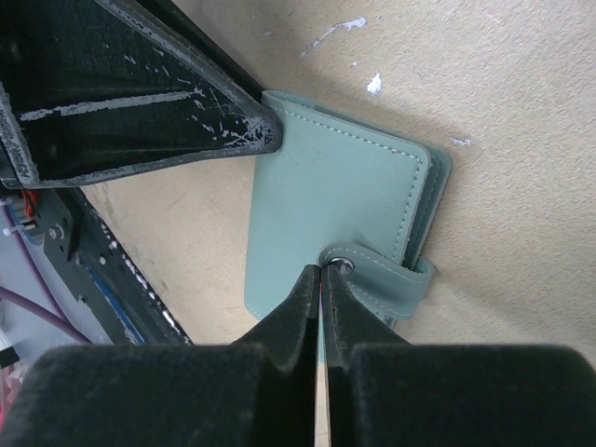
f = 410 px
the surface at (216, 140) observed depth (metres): 0.146
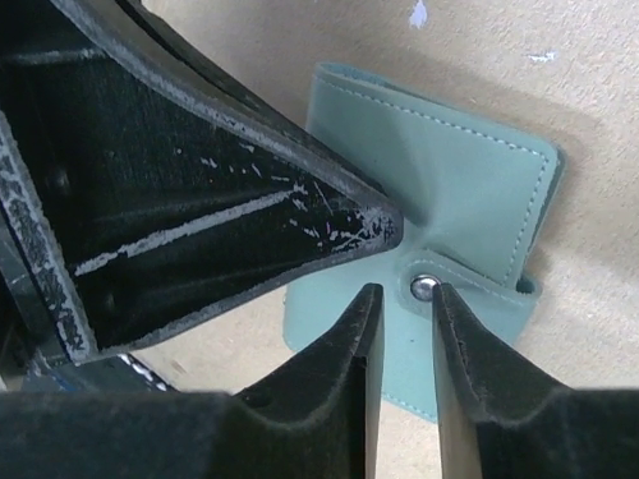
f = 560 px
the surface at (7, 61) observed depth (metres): 0.099
